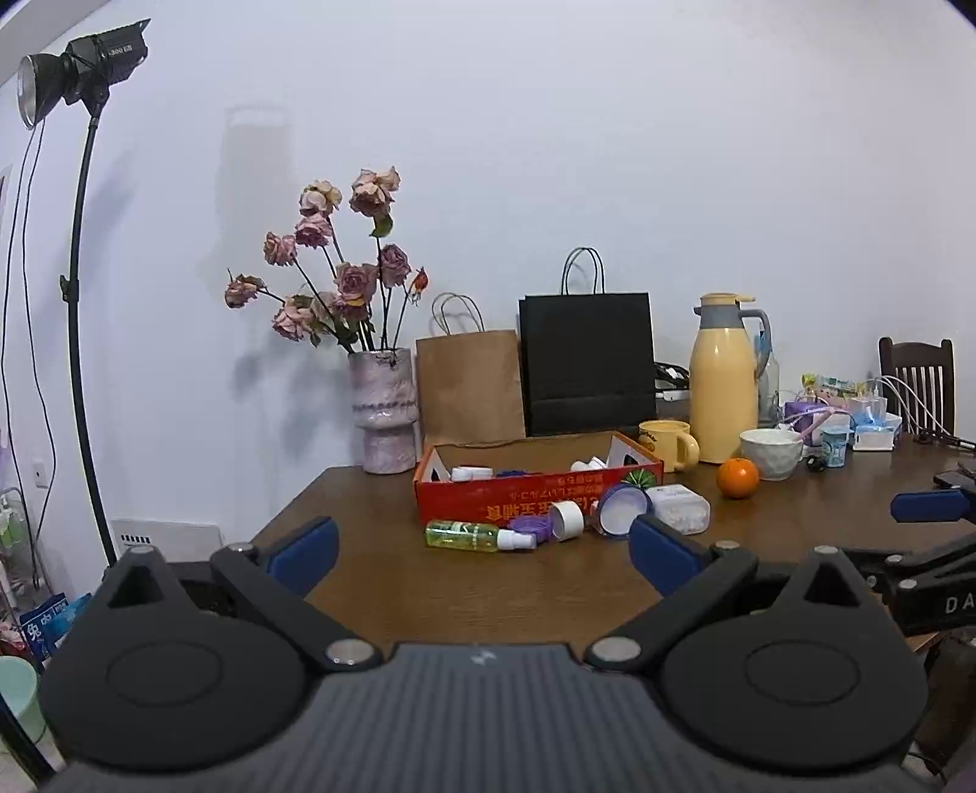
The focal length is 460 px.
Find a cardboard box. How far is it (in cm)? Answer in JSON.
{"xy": [496, 499], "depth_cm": 57.4}
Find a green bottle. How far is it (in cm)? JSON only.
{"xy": [459, 535], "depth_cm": 51.5}
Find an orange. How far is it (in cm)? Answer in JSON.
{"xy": [737, 480], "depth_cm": 57.6}
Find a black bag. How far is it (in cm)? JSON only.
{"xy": [587, 348], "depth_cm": 86.5}
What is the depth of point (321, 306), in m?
0.84
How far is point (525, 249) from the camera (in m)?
0.94
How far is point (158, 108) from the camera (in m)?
0.84
